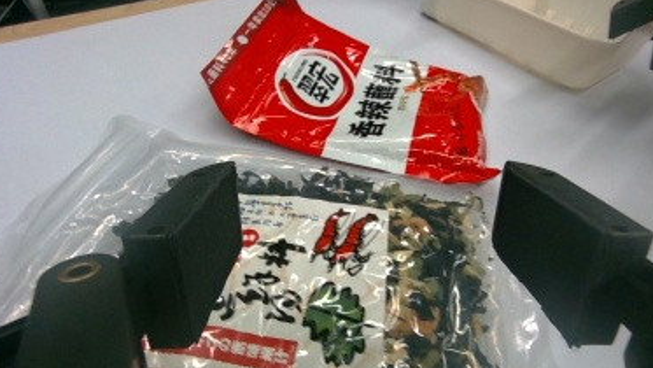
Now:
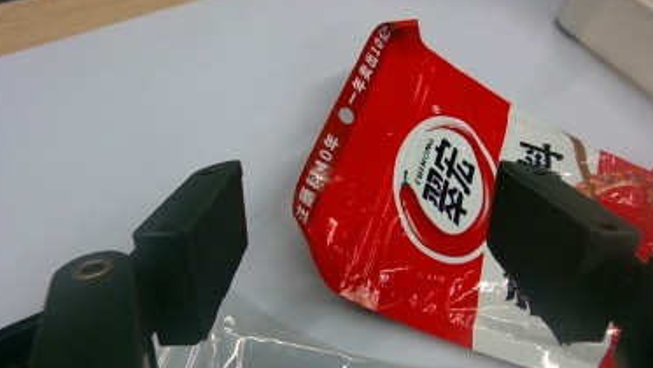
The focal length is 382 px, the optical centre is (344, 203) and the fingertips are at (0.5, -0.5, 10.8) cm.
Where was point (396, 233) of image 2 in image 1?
[274, 100]
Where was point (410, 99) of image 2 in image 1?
[291, 37]
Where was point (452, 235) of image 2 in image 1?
[316, 107]
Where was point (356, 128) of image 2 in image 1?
[249, 47]
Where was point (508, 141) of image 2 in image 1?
[365, 64]
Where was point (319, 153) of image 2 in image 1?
[222, 55]
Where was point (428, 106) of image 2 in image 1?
[304, 42]
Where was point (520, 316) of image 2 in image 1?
[355, 139]
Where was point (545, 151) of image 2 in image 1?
[391, 68]
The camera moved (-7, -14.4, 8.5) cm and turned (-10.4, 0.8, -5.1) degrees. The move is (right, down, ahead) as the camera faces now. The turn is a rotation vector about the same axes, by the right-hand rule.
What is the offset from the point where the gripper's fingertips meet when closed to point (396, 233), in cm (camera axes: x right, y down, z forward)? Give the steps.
Match in image 1: (274, 100)
Lens distortion: small
With the camera's turn undone = (274, 100) rotated by (10.4, -0.8, 5.1) degrees = (277, 14)
Parallax in y = 14 - 233 = -219 px
Pixels from centre = 14 - 203 = -189 px
Depth = (focal length × move down - pixels from centre × move ahead) / parallax = (382 × (-14.4) - (-189) × 8.5) / (-219) = (-5500.8 - (-1606.5)) / (-219) = -3894.3 / (-219) = 17.8 cm
Right of the camera = (x - centre x) × depth / focal length = (396 - 344) × 17.8 / 382 = 2.4 cm
Down from the camera = (y - centre y) × depth / focal length = (233 - 203) × 17.8 / 382 = 1.4 cm
From the fingertips = (right, down, depth) - fingertips = (2.4, 1.4, 17.8) - (0.5, -0.5, 10.8) = (1.9, 1.9, 7.0) cm
Would closing now pinch that exact spot? no
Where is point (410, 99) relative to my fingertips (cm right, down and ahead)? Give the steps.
Match in image 1: (291, 37)
Lens distortion: small
With the camera's turn undone = (291, 37) rotated by (10.4, -0.8, 5.1) degrees = (300, -59)
Parallax in y = -59 - 99 = -158 px
Pixels from centre = -59 - 203 = -262 px
Depth = (focal length × move down - pixels from centre × move ahead) / parallax = (382 × (-14.4) - (-262) × 8.5) / (-158) = (-5500.8 - (-2227)) / (-158) = -3273.8 / (-158) = 20.7 cm
Right of the camera = (x - centre x) × depth / focal length = (410 - 344) × 20.7 / 382 = 3.6 cm
Down from the camera = (y - centre y) × depth / focal length = (99 - 203) × 20.7 / 382 = -5.6 cm
From the fingertips = (right, down, depth) - fingertips = (3.6, -5.6, 20.7) - (0.5, -0.5, 10.8) = (3.1, -5.1, 9.9) cm
Would closing now pinch that exact spot? no
